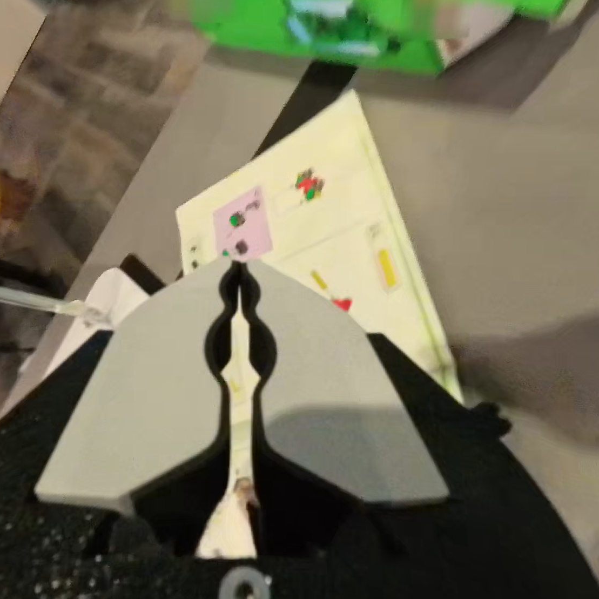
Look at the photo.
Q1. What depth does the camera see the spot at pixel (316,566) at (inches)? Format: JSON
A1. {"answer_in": 2.1}

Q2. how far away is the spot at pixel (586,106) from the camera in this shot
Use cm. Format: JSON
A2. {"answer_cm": 24.0}

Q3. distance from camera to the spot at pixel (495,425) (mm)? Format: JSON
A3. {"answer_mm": 216}

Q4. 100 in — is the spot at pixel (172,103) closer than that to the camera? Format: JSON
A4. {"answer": true}

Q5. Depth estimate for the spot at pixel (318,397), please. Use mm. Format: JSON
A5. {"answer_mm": 82}

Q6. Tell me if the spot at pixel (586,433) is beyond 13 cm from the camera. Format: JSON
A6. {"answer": true}

